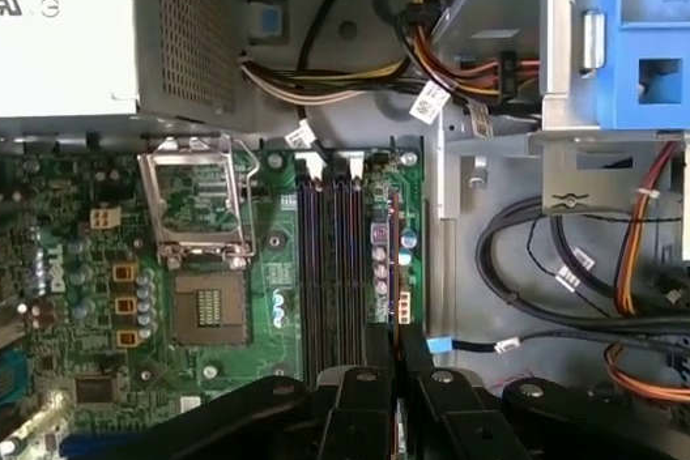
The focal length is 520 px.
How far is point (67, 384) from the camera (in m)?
0.29
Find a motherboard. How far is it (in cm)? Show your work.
Position in the image: (169, 281)
Endpoints: (25, 322), (423, 298)
Apparent size = sqrt((423 - 25)^2 + (322 - 298)^2) = 399 px
Actual size ≈ 22.2 cm
Depth = focal length * actual size / apparent size = 520 * 22.2 / 399 = 28.9 cm
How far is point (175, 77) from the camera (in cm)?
16.3
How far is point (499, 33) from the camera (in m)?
0.22
